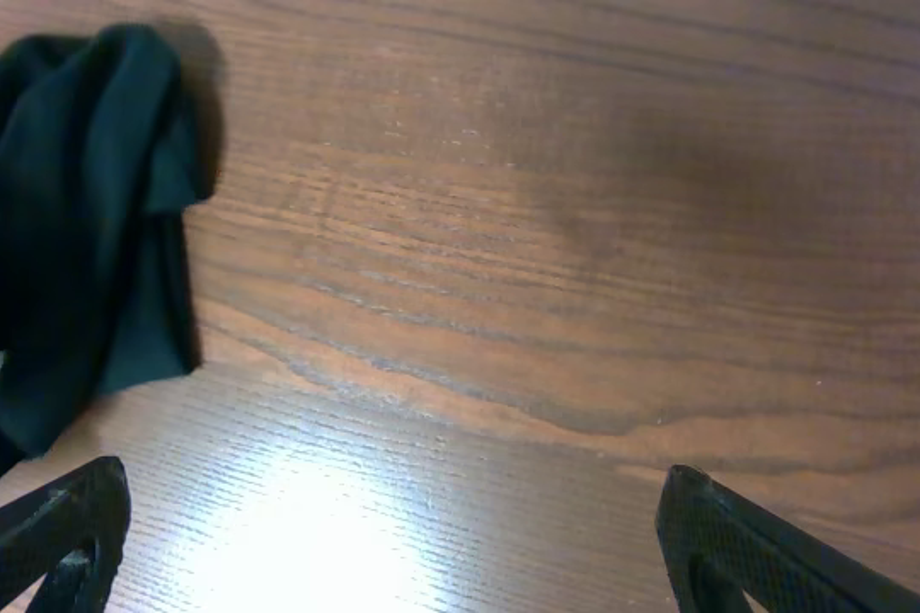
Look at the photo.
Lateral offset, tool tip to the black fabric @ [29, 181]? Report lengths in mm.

About 199 mm to the left.

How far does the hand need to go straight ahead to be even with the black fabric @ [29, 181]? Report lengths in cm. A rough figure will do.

22 cm.

